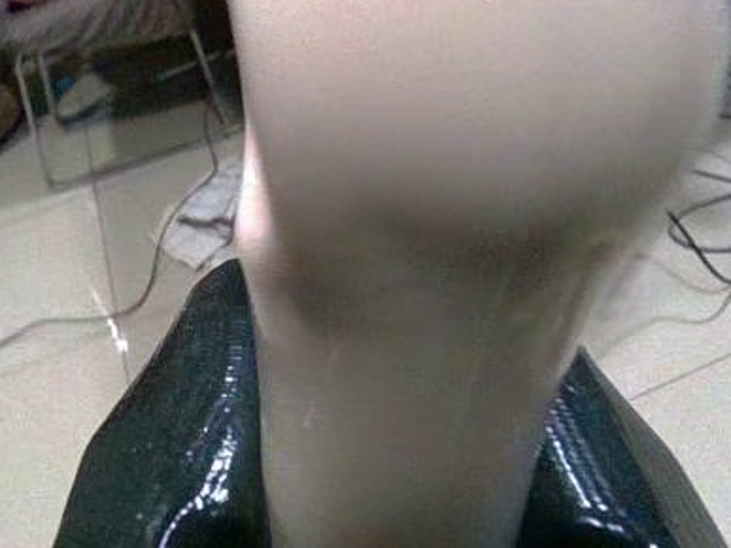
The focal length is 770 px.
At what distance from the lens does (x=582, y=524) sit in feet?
0.197

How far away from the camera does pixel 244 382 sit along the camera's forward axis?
0.205 feet

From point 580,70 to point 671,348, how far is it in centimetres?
101.8

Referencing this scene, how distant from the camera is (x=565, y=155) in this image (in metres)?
0.052

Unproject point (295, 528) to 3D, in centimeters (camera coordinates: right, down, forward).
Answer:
(-0.6, 2.0, 6.1)

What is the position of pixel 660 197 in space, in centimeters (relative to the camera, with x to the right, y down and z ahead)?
(2.2, -0.6, 6.1)

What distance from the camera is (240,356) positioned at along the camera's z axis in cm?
6.4

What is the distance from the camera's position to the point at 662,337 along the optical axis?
101.0 centimetres

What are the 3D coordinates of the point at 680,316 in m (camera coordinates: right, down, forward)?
(0.399, 0.052, 1.027)

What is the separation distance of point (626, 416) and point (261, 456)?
0.122ft

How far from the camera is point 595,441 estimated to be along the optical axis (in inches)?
2.52

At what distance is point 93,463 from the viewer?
0.205 ft

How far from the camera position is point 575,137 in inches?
2.04

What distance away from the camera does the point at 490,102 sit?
5.0cm
